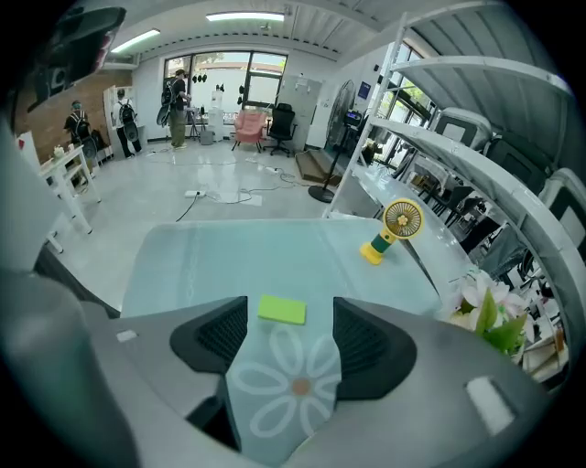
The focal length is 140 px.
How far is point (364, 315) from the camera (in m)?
0.06
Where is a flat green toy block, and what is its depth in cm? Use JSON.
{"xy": [281, 310], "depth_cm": 16.5}
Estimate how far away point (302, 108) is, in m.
2.63
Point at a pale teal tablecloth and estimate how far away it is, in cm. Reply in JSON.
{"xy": [229, 261], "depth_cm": 21.0}
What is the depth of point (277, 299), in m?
0.17
